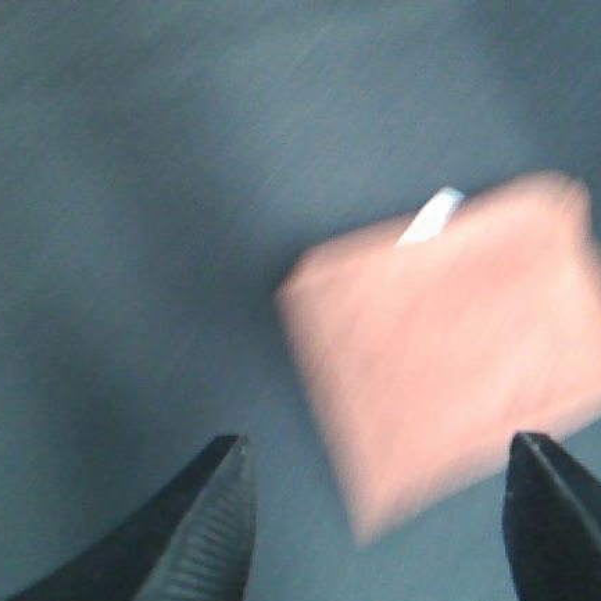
### distance gripper fingertips→the small white tag at (435, 214) (mm)?
Around 280 millimeters.

